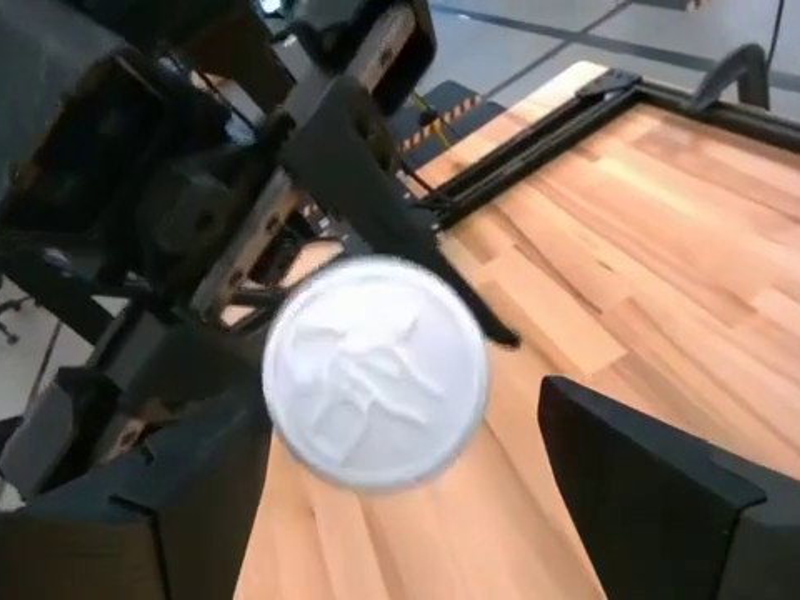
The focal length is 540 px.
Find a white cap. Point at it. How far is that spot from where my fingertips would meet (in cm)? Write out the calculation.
Where the fingertips would meet: pixel (413, 396), depth: about 10.9 cm
White cap: pixel (374, 372), depth: about 8.4 cm
Forward = object depth - fingertip depth = 8.4 - 10.9 = -2.5 cm
Right of the fingertips: about -0.8 cm
Down from the fingertips: about -0.8 cm
Distance = sqrt(forward^2 + right^2 + down^2) = sqrt((-2.5)^2 + (-0.8)^2 + (-0.8)^2) = 2.7 cm
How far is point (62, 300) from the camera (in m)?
0.62
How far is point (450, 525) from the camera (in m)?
0.44
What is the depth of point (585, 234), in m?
0.58
